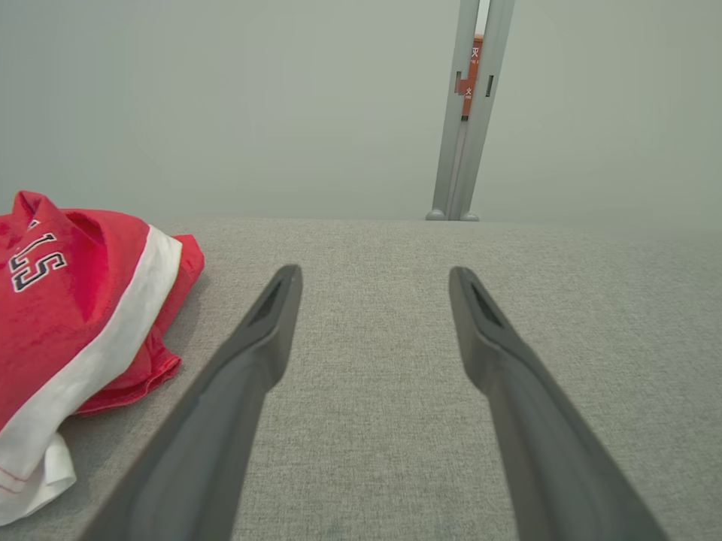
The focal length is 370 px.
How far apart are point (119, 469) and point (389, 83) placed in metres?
0.635

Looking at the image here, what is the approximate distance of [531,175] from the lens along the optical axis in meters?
0.713

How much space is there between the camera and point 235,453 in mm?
67

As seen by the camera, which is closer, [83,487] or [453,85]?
[83,487]

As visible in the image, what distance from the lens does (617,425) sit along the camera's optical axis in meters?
0.214

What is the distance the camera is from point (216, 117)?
64.8 centimetres

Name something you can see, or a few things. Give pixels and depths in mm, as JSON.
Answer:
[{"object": "garment", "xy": [25, 339], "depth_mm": 160}]

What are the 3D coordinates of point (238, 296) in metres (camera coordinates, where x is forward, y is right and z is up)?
(0.303, -0.100, -0.021)

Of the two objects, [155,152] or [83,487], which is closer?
[83,487]

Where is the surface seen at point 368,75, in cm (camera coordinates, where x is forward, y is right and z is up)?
(61.6, 1.3, 33.5)

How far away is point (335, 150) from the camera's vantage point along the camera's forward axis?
2.259ft

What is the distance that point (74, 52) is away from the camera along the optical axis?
58.0 cm

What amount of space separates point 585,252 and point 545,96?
15.30 inches

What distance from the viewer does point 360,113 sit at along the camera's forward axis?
0.652 m

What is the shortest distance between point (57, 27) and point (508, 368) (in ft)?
2.686

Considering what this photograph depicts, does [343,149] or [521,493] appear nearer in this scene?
[521,493]

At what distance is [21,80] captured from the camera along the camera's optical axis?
0.598 m

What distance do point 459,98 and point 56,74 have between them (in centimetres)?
69.5
